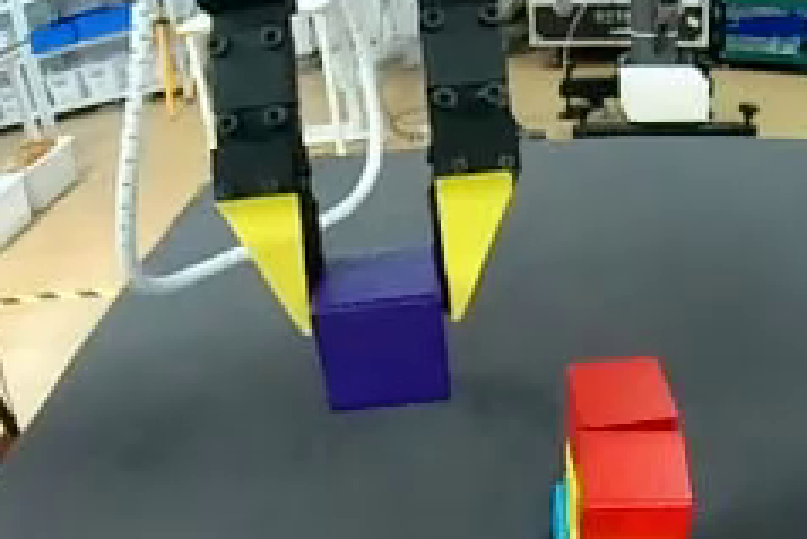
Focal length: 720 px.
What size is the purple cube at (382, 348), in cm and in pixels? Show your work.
Physical size ≈ 3.8 cm
Edges: (372, 256), (389, 404)
Size in pixels = √((389 − 372)² + (404 − 256)²) = 149 px
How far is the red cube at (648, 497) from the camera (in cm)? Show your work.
Physical size ≈ 3.2 cm
Edges: (576, 500), (691, 496)
Size in pixels = √((691 − 576)² + (500 − 496)²) = 115 px
Distance = focal length × physical size / size in pixels = 720 × 3.2 / 115 = 20.0 cm
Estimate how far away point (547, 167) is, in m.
0.653
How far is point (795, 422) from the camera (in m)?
0.368
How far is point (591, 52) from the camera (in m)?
3.643
